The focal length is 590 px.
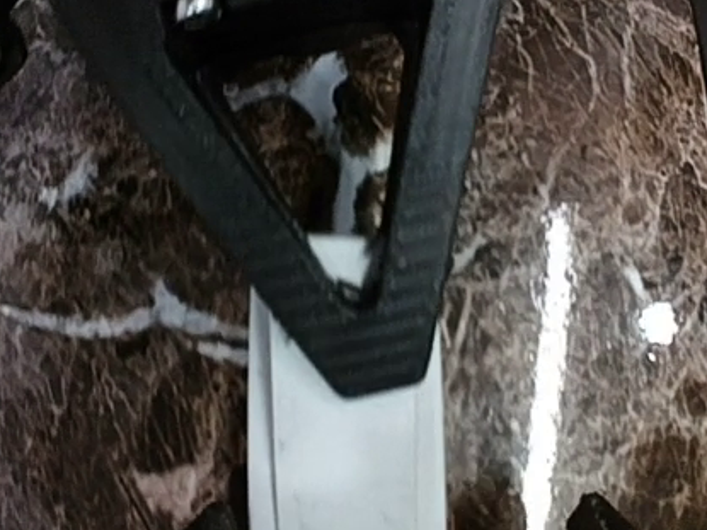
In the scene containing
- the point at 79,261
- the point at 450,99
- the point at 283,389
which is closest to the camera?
the point at 450,99

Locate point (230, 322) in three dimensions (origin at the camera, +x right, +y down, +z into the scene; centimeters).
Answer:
(-2.7, 1.3, 12.8)

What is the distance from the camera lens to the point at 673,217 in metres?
0.135

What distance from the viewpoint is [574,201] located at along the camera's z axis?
0.447 feet

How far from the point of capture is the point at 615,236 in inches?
5.26

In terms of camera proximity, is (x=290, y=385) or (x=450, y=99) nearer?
(x=450, y=99)

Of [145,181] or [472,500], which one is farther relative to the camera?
[145,181]

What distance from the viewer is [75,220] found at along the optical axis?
135mm

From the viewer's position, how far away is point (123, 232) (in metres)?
0.134

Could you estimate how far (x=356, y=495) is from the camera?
0.309 ft

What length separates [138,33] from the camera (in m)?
0.068

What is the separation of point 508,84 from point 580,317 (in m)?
0.064

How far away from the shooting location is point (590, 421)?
0.121m

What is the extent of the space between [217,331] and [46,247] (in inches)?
1.98

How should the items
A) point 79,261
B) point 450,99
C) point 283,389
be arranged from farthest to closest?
point 79,261 > point 283,389 > point 450,99

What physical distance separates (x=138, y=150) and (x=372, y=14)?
82 millimetres

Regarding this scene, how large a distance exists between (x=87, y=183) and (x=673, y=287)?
14.9 centimetres

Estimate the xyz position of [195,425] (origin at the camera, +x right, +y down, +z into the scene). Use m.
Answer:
(-0.035, 0.035, 0.121)

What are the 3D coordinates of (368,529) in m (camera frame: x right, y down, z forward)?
(0.002, 0.045, 0.093)

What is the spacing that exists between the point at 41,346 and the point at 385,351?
8.8 cm

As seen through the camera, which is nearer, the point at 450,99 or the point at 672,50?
the point at 450,99

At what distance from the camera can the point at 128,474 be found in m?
0.118

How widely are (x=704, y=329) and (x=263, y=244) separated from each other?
0.110m
